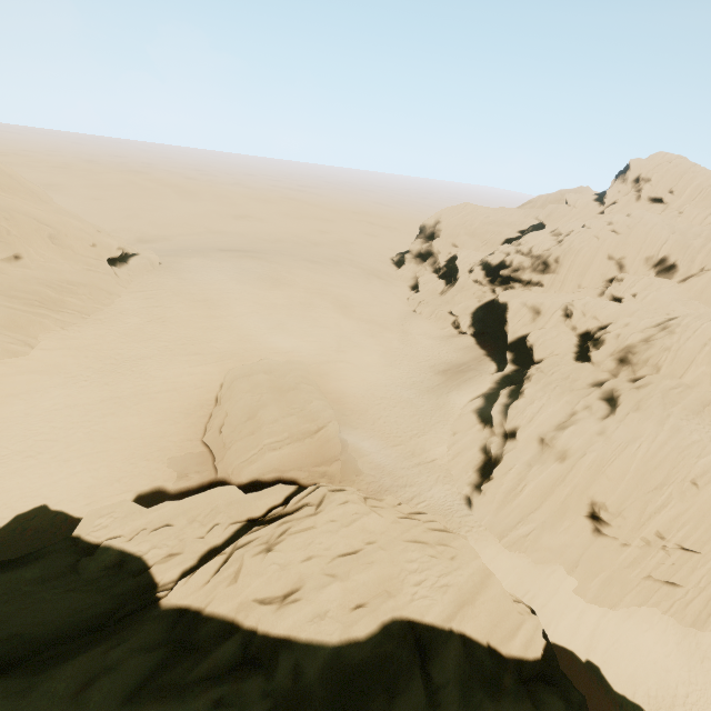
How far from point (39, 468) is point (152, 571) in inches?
612

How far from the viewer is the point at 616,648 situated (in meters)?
20.2

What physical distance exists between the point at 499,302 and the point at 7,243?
49253mm

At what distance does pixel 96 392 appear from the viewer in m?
24.9

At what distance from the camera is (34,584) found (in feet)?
34.2

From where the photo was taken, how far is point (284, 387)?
25438mm

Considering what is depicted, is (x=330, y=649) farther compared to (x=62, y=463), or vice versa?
(x=62, y=463)

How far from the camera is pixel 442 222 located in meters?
70.5

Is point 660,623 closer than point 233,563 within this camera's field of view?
No

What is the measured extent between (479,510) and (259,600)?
1880cm

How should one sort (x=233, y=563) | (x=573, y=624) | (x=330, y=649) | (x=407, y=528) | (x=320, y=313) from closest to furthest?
(x=330, y=649), (x=233, y=563), (x=407, y=528), (x=573, y=624), (x=320, y=313)

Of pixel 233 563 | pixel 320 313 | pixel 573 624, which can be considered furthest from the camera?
pixel 320 313

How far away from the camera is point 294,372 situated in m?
26.5

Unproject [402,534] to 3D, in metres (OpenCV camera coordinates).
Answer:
(1.53, 5.82, 11.52)

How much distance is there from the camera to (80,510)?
65.0ft

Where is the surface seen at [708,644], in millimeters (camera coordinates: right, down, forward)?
(21224, 17413, 21391)

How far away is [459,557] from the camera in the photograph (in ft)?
35.8

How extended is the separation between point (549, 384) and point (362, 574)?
25304 mm

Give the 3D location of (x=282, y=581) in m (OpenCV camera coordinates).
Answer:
(-1.88, 5.85, 9.20)

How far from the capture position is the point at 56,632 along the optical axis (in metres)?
9.34

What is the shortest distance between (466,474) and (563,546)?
7.19 meters

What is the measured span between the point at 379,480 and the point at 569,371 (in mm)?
18553
